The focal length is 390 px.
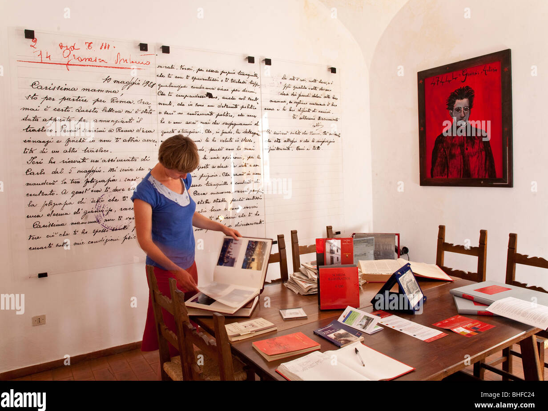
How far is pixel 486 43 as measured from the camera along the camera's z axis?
11.1 ft

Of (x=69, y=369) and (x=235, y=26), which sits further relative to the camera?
(x=235, y=26)

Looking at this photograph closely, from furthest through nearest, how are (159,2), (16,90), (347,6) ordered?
(347,6)
(159,2)
(16,90)

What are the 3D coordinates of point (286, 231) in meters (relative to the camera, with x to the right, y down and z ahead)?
(0.13, 0.27, 3.99)

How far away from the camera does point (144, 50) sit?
319cm

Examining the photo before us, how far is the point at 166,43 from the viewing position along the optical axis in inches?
130

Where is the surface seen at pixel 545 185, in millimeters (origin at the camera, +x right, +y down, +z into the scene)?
(2105, -153, 3077)

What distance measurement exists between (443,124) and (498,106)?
53 centimetres

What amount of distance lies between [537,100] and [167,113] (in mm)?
2959

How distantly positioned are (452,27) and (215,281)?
125 inches

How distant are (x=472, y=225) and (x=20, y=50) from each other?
12.8ft

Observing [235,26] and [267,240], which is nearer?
[267,240]

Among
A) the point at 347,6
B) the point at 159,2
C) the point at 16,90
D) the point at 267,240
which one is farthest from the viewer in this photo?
the point at 347,6

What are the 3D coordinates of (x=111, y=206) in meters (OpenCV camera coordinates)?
(-1.30, 0.01, 3.11)

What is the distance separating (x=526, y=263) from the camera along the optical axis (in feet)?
7.98

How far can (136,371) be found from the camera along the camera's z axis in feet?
9.55

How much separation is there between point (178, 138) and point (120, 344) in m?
1.98

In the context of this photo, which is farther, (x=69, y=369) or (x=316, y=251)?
(x=69, y=369)

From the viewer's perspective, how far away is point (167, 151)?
2143 mm

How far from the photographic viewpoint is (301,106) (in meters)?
4.05

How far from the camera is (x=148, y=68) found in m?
3.22

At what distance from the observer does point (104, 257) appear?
3115 mm

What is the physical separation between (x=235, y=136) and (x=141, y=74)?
3.15 feet
